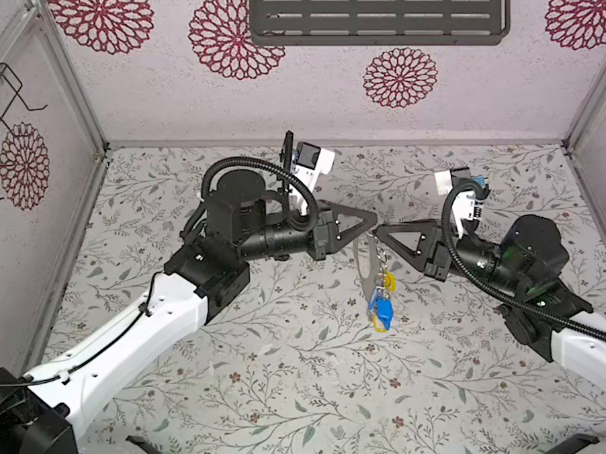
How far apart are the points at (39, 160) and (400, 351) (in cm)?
81.1
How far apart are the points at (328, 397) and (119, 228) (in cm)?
56.8
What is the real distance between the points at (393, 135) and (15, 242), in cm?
86.7
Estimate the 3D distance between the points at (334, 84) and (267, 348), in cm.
60.6
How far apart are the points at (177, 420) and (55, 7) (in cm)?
81.9
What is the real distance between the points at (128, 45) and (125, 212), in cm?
36.4
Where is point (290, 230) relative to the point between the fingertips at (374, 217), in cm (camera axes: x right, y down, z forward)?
-11.2, 1.3, -5.5
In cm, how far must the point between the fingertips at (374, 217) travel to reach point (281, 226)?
13.6
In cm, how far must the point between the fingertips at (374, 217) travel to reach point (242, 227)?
19.5
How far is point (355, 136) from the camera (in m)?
1.27
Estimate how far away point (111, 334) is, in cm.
48.2
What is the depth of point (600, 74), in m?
1.12
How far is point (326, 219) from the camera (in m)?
0.62
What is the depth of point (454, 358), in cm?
89.8
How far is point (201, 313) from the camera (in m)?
0.55
